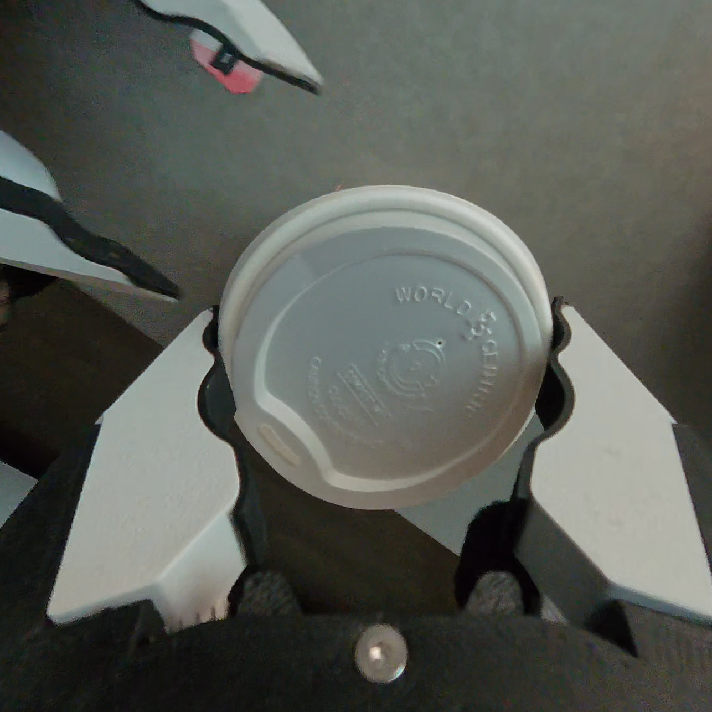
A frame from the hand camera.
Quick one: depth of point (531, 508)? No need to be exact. 7 centimeters
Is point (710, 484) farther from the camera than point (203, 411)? No
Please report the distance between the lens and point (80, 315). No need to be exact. 139 centimeters
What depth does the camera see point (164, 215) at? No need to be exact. 21 centimeters
